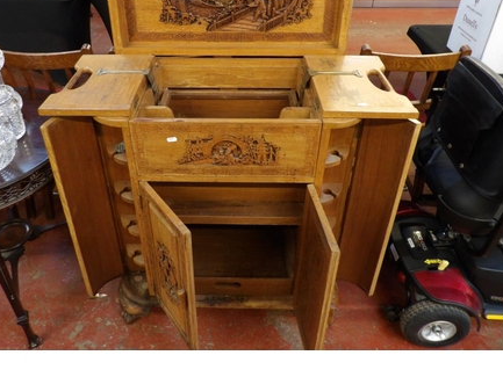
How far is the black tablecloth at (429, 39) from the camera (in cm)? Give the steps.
Endpoints: (406, 34), (450, 34)
Physical span: about 26.8 cm
Span in the image = 450 - 406 = 44 px
Focal length: about 430 px
Depth = focal length * physical span / span in the image = 430 * 26.8 / 44 = 261.9 cm
